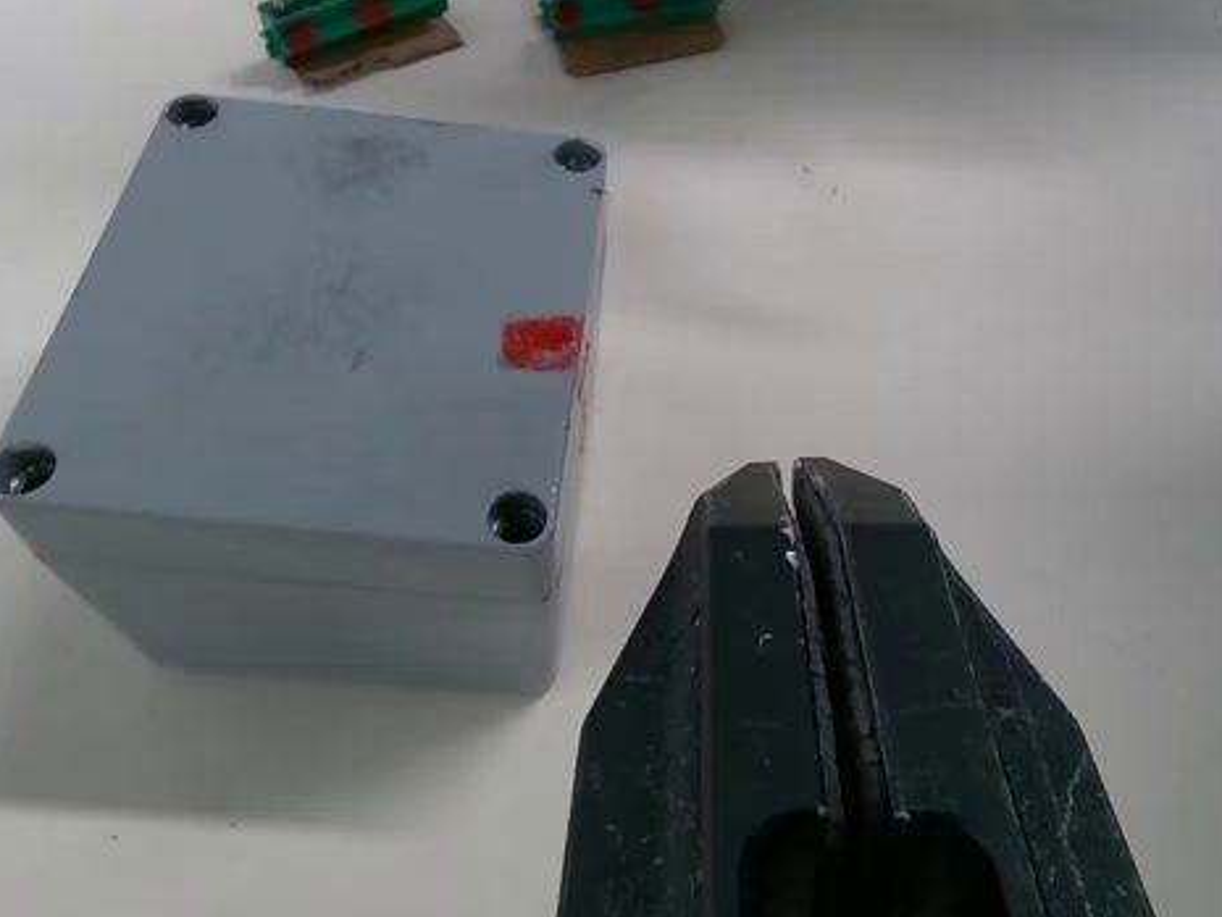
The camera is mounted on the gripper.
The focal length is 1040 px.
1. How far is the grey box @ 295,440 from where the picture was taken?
In camera coordinates, the grey box @ 295,440 has a depth of 132 mm.
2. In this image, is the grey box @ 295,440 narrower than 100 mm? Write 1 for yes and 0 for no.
1
